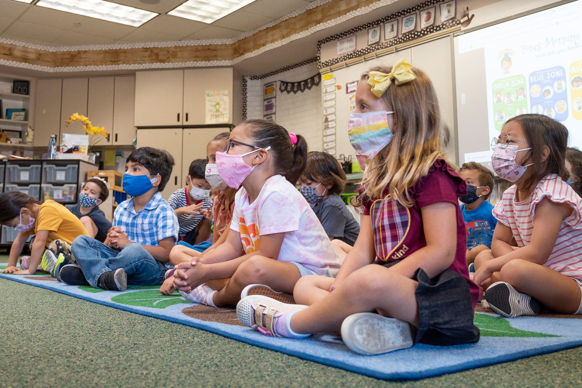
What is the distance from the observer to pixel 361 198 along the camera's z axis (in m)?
1.29

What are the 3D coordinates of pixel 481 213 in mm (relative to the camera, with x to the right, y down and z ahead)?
(1113, 115, 2859)

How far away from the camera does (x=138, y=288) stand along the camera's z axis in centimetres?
237

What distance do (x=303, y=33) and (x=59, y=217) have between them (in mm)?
3346

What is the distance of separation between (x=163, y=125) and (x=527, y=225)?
18.1 feet

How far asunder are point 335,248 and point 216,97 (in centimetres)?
452

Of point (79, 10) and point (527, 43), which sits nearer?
point (527, 43)

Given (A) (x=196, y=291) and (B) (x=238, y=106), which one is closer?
(A) (x=196, y=291)

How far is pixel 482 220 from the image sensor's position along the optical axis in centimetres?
284

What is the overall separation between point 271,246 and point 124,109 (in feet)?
19.2

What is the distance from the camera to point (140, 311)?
155 centimetres

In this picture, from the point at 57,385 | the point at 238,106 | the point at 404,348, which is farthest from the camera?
the point at 238,106

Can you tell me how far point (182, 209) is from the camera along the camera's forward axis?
9.99ft

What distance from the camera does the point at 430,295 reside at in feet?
3.30

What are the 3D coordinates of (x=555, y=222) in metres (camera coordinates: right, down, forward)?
(0.82, 0.09, 1.51)

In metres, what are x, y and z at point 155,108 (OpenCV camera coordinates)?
(-1.78, -1.12, 6.50)

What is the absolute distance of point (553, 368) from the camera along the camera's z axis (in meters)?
0.89

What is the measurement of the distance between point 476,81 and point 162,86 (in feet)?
13.5

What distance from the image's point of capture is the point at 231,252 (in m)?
1.79

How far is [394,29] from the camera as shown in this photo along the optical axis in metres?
4.73

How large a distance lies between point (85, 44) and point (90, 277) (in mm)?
5176

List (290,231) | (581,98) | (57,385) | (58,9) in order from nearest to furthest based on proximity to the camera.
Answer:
(57,385), (290,231), (581,98), (58,9)

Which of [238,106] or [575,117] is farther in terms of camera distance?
[238,106]
